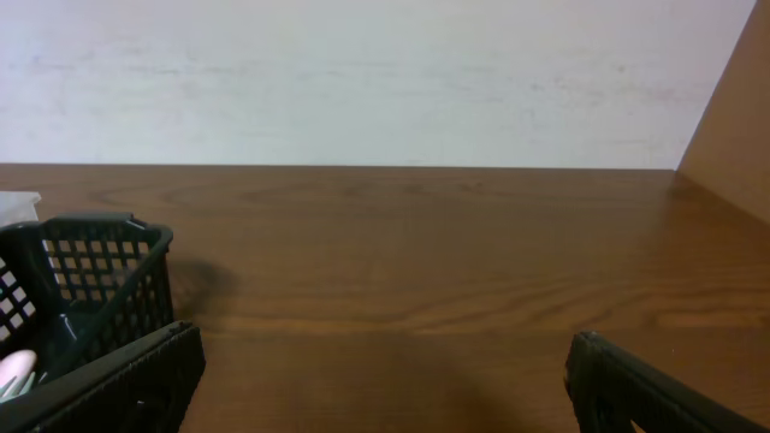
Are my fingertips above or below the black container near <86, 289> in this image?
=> Below
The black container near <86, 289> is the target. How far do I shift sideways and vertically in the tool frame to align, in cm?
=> Left 24.2 centimeters, down 11.5 centimeters
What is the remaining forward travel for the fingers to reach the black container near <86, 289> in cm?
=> 18.8 centimeters
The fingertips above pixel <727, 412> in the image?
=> Yes
